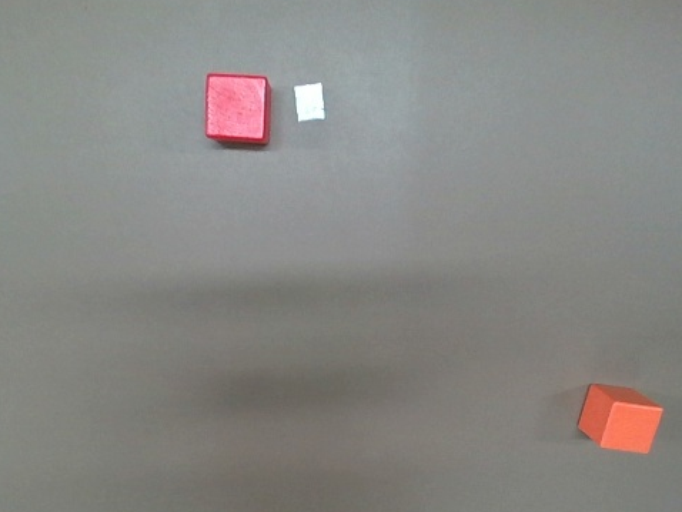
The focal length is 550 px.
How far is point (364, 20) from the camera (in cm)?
46.9
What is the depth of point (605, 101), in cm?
48.8
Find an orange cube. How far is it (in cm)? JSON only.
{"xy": [619, 418], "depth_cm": 51.8}
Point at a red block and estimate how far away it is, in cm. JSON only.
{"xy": [237, 107], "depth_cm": 44.2}
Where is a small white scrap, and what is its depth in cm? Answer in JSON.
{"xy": [310, 103], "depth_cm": 48.6}
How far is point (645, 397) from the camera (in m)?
0.54
